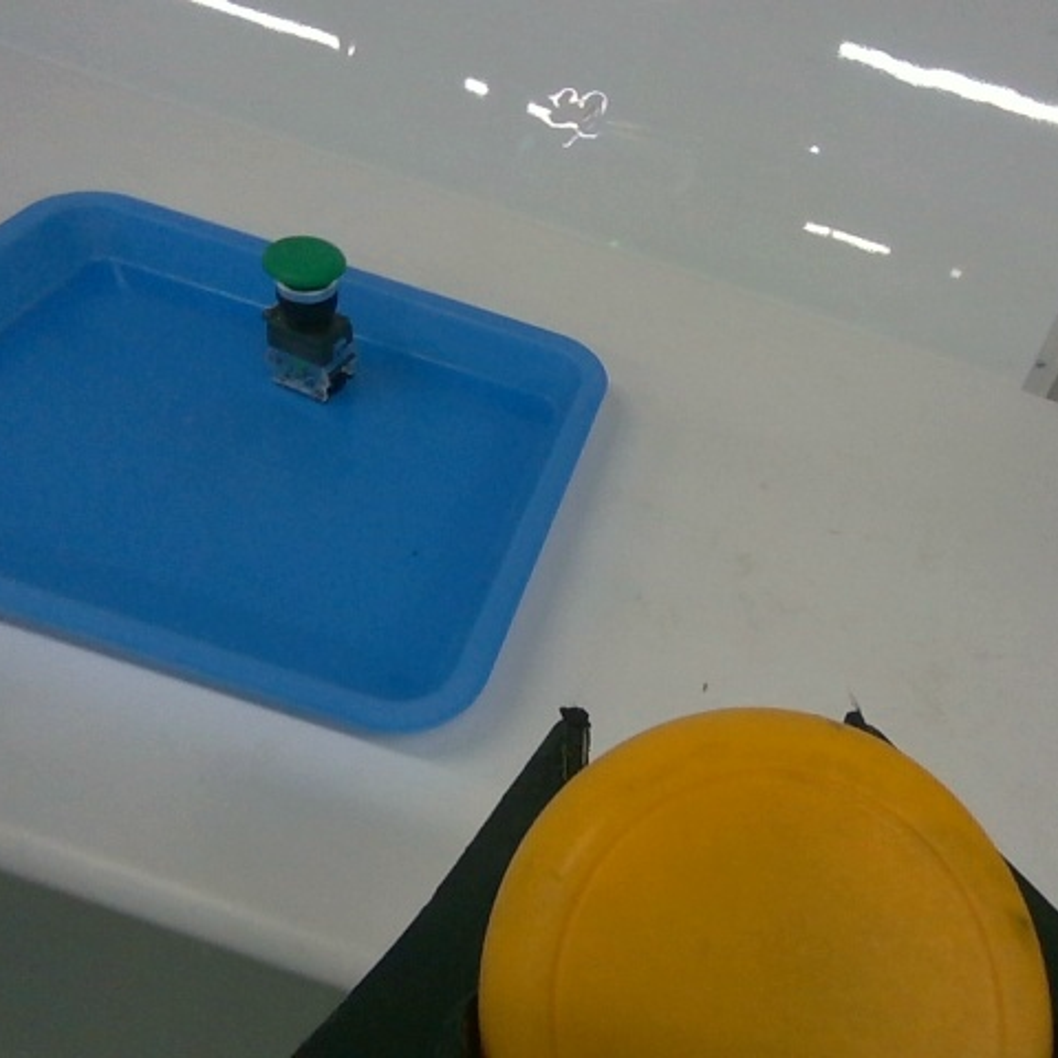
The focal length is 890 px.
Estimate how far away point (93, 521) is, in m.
0.382
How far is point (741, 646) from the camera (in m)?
0.421
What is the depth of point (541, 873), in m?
0.065
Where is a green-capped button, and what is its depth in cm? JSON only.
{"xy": [303, 263], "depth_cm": 40.9}
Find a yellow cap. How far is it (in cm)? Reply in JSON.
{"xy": [754, 882], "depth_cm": 6.4}
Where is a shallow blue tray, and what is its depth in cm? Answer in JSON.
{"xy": [122, 494], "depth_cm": 39.5}
